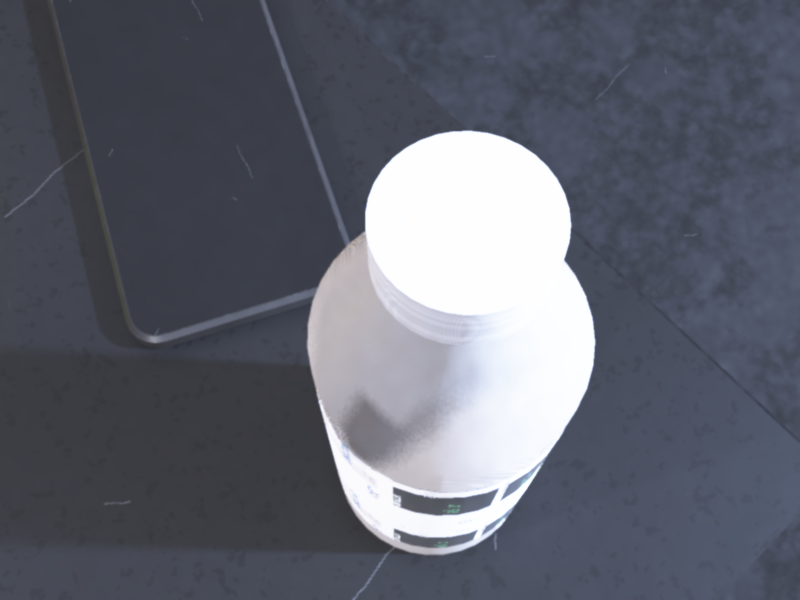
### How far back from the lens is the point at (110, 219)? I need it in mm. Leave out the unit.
307

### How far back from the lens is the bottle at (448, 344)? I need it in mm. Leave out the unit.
150

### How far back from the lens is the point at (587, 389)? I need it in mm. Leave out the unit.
295

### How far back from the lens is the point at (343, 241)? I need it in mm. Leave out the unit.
304

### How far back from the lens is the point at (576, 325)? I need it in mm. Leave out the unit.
172

